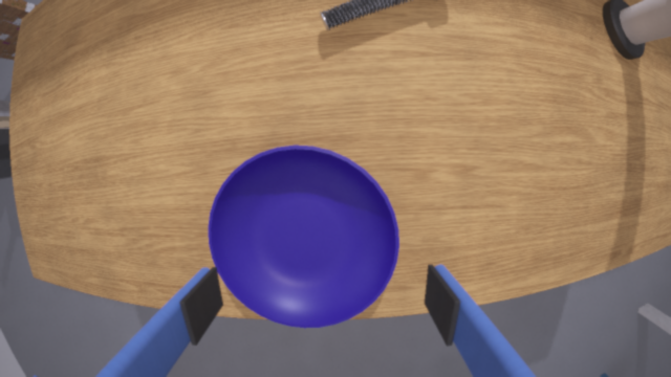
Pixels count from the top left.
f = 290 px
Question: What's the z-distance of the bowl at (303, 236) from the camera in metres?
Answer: 0.262 m, roughly.

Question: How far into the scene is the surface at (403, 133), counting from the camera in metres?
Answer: I'd say 0.249 m.

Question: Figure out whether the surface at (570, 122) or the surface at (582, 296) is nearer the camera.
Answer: The nearer one is the surface at (570, 122).

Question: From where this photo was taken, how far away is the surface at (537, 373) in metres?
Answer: Approximately 1.136 m.

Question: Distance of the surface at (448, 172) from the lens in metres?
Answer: Maybe 0.252 m.

